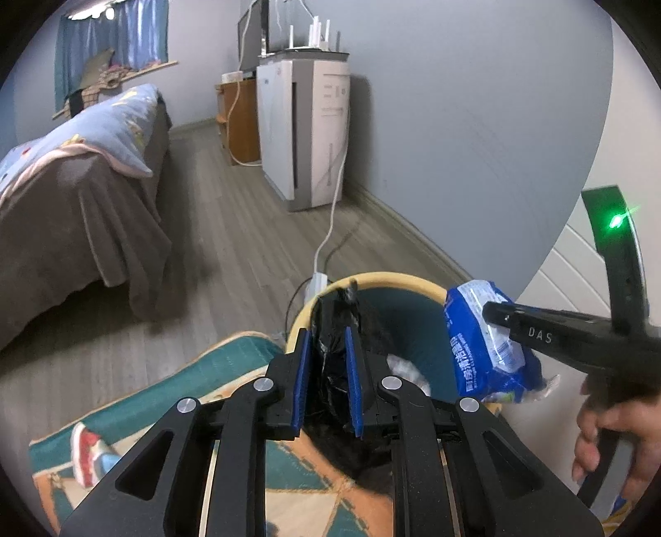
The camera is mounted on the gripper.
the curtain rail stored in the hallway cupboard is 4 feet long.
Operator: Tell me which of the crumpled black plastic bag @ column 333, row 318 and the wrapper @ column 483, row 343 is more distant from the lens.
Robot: wrapper
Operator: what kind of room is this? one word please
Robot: bedroom
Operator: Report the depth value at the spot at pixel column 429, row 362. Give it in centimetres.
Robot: 38
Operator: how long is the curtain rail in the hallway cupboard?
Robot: 4 feet long
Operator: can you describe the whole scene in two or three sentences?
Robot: two black grippers are working around a round bin with a yellowish rim, one over a black plastic bag and the other holding a blue and white packet. a patterned rug in green, cream and orange lies on the grey wood-look floor. further back there's a bed with a blue pillow, a tall white appliance against the wall and a window with blue curtains.
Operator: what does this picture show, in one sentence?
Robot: a black gripper reaches towards a black bag in a round bin, while a hand-held gripper on the right holds a blue and white packet by the bin.
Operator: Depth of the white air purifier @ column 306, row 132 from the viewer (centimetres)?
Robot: 75
